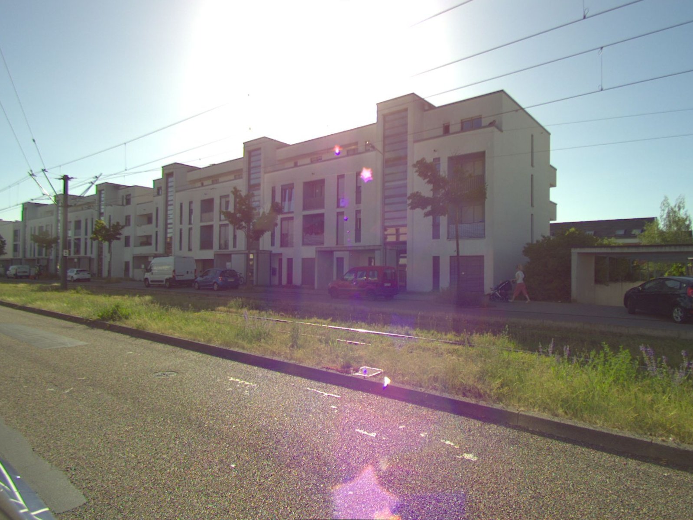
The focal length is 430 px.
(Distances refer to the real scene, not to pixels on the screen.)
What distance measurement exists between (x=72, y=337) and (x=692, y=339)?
13595 millimetres

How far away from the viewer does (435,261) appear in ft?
91.5

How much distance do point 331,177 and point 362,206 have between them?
4004 mm

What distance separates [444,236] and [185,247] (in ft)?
102

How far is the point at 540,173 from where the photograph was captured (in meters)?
33.0

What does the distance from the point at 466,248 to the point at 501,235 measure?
7.44 ft

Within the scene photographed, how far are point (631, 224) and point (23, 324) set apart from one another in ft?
243

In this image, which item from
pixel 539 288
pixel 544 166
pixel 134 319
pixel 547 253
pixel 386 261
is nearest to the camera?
pixel 134 319

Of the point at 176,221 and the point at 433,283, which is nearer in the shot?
the point at 433,283

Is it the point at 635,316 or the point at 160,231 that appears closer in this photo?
the point at 635,316

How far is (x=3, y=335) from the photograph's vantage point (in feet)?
30.5

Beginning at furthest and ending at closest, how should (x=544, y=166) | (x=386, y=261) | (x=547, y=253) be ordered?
1. (x=544, y=166)
2. (x=386, y=261)
3. (x=547, y=253)

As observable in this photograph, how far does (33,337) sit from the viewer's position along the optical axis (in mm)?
8951

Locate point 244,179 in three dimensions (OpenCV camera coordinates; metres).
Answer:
(-9.61, -7.37, 40.80)

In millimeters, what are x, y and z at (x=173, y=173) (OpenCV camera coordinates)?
(-19743, -9594, 49313)

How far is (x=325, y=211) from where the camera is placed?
34.1 m

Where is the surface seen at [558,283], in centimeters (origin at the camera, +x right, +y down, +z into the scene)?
(1050, 110, 2131)

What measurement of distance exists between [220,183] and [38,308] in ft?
116

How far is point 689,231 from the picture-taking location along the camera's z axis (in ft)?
154

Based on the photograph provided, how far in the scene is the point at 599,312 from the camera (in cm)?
1657

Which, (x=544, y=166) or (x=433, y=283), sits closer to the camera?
(x=433, y=283)

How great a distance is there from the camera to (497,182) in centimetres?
2608

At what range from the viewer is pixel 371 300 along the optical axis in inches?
853
